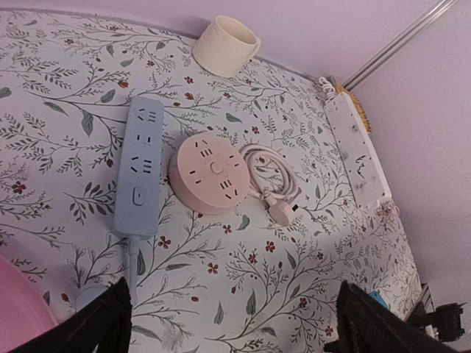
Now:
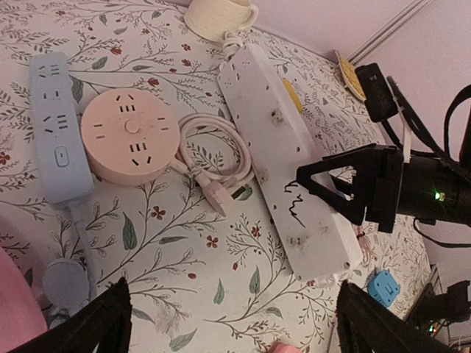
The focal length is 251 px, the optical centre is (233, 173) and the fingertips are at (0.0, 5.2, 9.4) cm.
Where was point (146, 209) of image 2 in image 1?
[153, 239]
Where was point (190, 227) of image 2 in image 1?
[193, 255]
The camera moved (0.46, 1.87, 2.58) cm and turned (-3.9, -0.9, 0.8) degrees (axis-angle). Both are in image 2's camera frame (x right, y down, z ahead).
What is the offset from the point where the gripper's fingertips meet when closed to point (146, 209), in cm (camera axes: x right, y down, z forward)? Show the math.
Match in image 1: (153, 239)
Lens distortion: small
With the camera's turn undone = (153, 239) rotated by (3.9, 0.9, -0.8) degrees = (159, 222)
Shift in x = 159 - 146 = 13 px
Pixels from centre = 159 - 233 = -74 px
Depth = (focal length · move right - pixels from centre · move ahead) / shift = (251 · 0.46 - (-74) · 2.58) / 13 = (115.46 - (-190.92)) / 13 = 306.38 / 13 = 23.6 cm
Right of the camera ≈ -8.6 cm
Down from the camera ≈ 3.6 cm
From the fingertips = (right, down, depth) - fingertips = (-8.6, 3.6, 23.6) - (0.0, 5.2, 9.4) = (-8.6, -1.6, 14.2) cm
Would closing now pinch that exact spot? no
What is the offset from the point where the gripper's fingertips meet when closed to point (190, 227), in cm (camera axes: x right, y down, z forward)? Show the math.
Match in image 1: (193, 255)
Lens distortion: too large to triangulate
Depth ≈ 24.5 cm
Right of the camera ≈ -4.3 cm
Down from the camera ≈ 5.4 cm
From the fingertips = (right, down, depth) - fingertips = (-4.3, 5.4, 24.5) - (0.0, 5.2, 9.4) = (-4.3, 0.2, 15.1) cm
Would closing now pinch that exact spot? no
